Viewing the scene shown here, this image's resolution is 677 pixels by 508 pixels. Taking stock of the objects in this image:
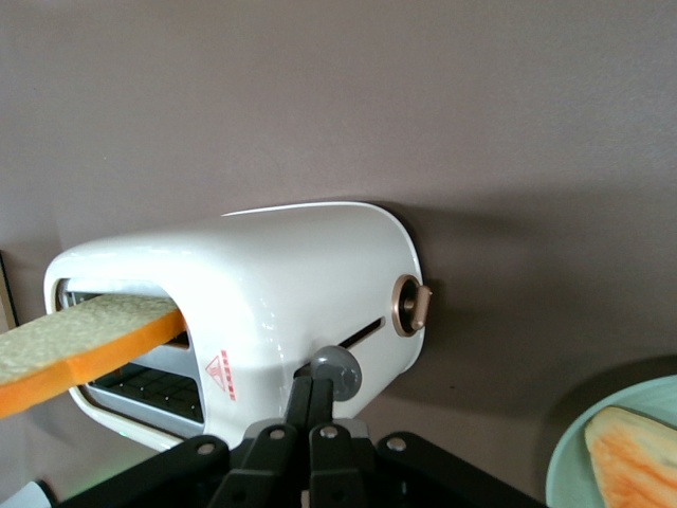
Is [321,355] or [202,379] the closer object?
[321,355]

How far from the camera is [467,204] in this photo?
10.62 inches

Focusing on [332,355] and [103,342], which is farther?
[103,342]

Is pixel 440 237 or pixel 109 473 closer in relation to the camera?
pixel 440 237

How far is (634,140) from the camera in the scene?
8.46 inches

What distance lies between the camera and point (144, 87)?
43.3 cm

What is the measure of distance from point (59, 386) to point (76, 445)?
71.9 cm

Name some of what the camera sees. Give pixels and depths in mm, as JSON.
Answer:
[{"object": "bread slice", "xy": [75, 345], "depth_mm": 197}, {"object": "pale green plate", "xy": [566, 466], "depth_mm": 252}, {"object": "small grey toaster button", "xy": [336, 372], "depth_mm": 168}, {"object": "bronze dial", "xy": [407, 305], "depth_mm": 255}, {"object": "cream-white toaster", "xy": [286, 286], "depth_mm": 184}]

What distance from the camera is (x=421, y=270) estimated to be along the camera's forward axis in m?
0.297

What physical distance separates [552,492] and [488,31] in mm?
290

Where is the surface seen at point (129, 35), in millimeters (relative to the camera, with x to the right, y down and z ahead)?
(-227, -234, 430)

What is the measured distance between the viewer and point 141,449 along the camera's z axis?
598 mm

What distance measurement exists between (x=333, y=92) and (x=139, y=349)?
22.2cm

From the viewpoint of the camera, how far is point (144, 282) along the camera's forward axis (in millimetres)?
210

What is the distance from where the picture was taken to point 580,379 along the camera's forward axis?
252 millimetres

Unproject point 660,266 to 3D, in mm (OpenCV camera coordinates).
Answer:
(172, 6, 219)

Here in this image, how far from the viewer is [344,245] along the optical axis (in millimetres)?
228

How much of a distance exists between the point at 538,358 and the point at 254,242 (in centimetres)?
19.7
